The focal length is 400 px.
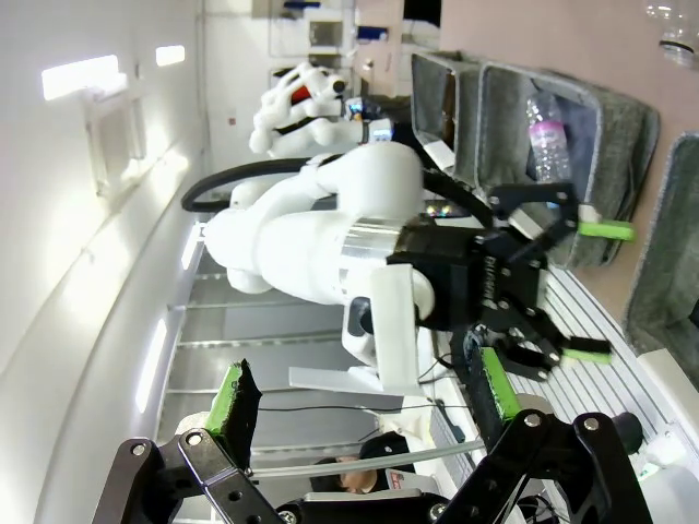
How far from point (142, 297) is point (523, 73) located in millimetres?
3379

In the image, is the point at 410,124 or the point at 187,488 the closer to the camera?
the point at 187,488

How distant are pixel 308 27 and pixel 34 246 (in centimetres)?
422.2

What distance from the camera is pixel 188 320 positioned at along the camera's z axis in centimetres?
382.3

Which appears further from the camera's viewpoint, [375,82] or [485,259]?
[375,82]

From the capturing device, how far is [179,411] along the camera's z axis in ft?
9.716

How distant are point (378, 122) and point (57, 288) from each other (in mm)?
2125

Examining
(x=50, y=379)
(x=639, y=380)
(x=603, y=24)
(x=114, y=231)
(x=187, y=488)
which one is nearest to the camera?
(x=187, y=488)

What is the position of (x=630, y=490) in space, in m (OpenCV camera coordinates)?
(0.064, 0.050, 0.064)

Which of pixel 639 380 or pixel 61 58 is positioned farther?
pixel 61 58

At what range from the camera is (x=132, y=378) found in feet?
9.003

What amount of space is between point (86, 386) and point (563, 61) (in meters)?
2.854

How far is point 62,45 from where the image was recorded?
5.982 ft

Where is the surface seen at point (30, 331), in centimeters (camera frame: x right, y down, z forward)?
(-175.3, 33.6, 166.2)

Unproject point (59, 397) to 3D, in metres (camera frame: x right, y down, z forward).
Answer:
(-1.716, 0.757, 1.824)

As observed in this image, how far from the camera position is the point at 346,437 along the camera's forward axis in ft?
9.497

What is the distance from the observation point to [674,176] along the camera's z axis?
0.256m

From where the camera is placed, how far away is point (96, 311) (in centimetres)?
237.8

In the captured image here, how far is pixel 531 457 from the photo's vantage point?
0.266ft

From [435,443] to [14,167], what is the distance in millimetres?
2389

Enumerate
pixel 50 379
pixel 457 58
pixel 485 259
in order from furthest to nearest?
pixel 50 379, pixel 457 58, pixel 485 259

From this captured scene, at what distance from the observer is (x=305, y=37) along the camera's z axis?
452.5cm

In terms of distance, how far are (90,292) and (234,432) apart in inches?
111.40
